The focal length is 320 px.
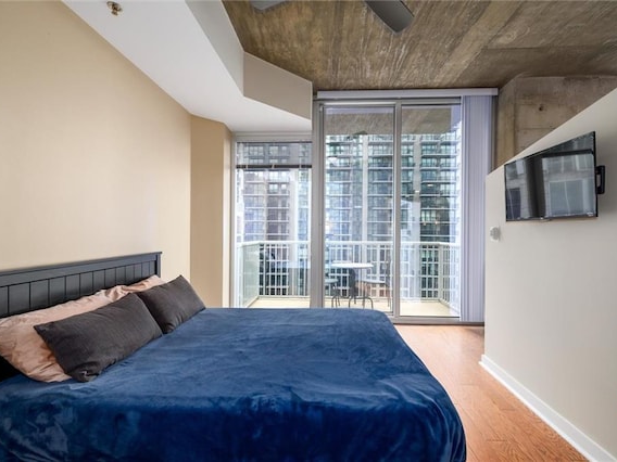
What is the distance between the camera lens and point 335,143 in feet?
13.5

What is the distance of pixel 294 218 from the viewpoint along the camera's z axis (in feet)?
14.0

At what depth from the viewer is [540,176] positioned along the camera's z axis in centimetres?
198

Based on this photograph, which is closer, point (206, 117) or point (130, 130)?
point (130, 130)

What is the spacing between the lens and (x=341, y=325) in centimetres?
211

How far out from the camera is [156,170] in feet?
9.67

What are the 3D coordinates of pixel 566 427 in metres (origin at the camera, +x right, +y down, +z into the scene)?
(1.52, 1.16, 1.85)

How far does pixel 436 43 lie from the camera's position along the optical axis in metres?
2.93

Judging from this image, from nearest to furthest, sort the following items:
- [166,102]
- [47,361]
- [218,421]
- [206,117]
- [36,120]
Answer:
[218,421] < [47,361] < [36,120] < [166,102] < [206,117]

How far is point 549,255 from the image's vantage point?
2.04 m

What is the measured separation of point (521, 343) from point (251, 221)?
324 centimetres

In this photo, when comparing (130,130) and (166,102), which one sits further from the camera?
(166,102)

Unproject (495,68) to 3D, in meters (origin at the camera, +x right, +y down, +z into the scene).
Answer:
(2.03, -1.76, 3.41)

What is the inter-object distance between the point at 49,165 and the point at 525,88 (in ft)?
14.7

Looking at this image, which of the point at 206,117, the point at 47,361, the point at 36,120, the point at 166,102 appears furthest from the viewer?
the point at 206,117

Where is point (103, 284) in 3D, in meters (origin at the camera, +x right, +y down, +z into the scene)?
(-1.39, 0.36, 2.20)

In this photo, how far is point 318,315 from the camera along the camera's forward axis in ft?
7.80

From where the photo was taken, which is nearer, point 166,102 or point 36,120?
point 36,120

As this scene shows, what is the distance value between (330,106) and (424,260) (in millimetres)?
2327

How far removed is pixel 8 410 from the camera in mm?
1244

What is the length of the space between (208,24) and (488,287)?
309 centimetres

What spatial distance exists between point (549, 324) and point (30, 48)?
3.39 m

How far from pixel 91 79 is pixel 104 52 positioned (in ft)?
0.85
